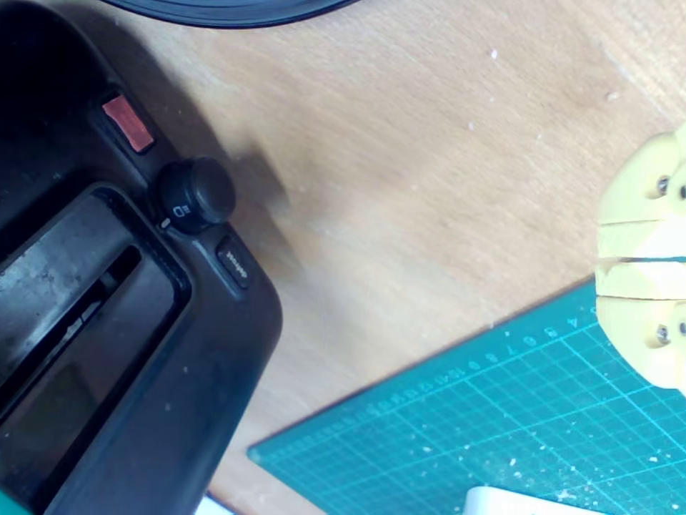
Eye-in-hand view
The surface at x=364, y=130 has a depth from the camera of 28.5 cm.
From the viewpoint of this photo, the surface at x=314, y=192 is 31.8 cm away.
The surface at x=364, y=130 lies at a distance from the surface at x=296, y=64 of about 4.8 cm.
The Euclidean distance from the surface at x=314, y=192 to the surface at x=106, y=135 measures 12.0 cm.
